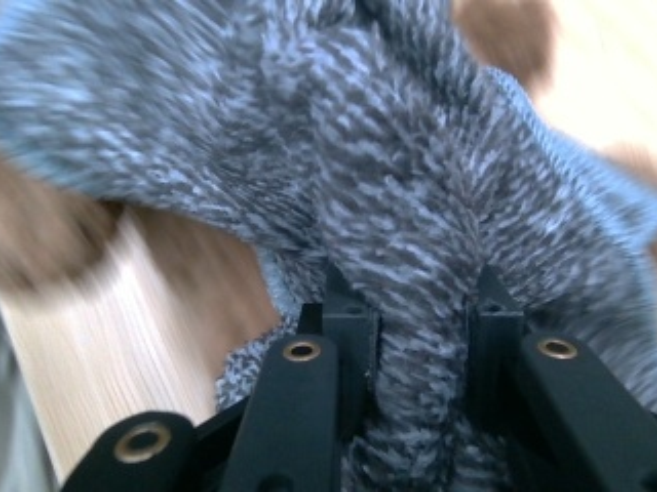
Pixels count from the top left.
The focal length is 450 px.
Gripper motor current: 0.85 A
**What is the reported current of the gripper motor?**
The reported gripper motor current is 0.85 A.

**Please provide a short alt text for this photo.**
A robotic gripper holds a piece of fuzzy grey-blue fabric above a light wooden surface.

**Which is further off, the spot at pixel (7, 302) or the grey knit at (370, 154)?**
spot at pixel (7, 302)

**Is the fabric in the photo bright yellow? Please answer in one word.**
No

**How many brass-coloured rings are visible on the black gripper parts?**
Three brass-coloured rings

